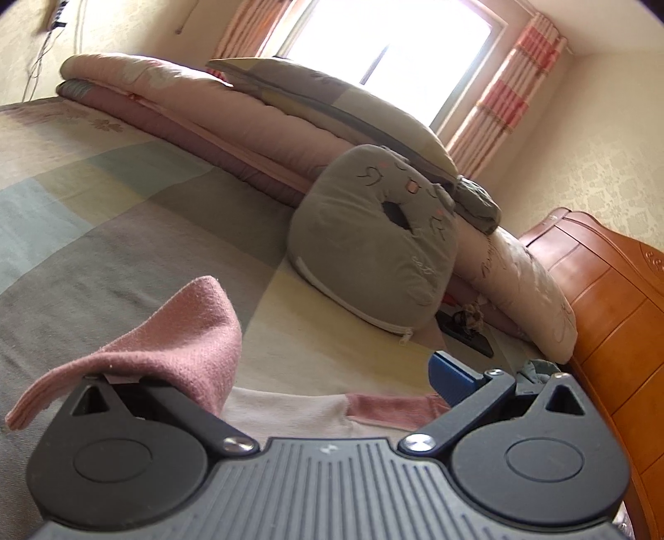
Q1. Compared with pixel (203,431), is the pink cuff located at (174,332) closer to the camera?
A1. No.

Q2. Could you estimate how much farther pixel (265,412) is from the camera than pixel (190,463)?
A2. About 7.9 in.

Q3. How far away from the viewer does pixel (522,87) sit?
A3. About 67.3 in.

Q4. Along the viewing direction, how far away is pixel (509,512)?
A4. About 1.4 in.

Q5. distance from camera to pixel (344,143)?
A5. About 25.5 in.

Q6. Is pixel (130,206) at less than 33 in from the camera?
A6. Yes.

